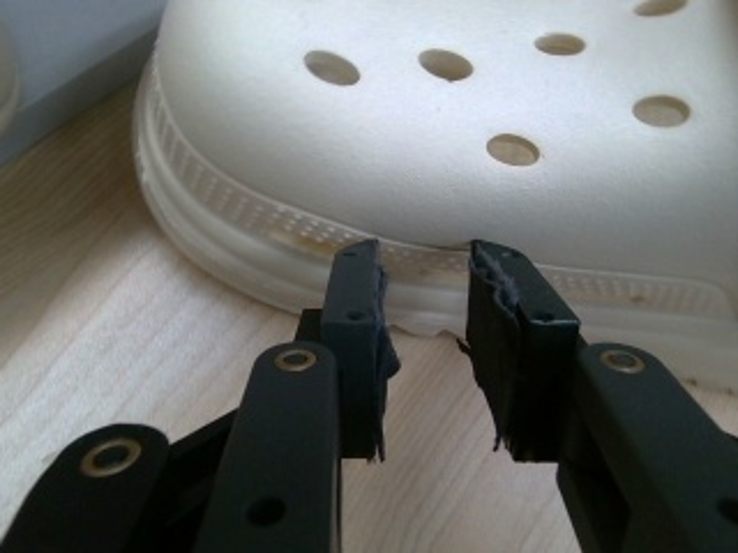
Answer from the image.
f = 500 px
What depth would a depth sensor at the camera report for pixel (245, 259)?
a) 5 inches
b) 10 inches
a
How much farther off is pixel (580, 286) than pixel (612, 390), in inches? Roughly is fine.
2 inches
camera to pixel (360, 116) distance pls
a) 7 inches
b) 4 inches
b
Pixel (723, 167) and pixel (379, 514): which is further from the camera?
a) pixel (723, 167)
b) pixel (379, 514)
b
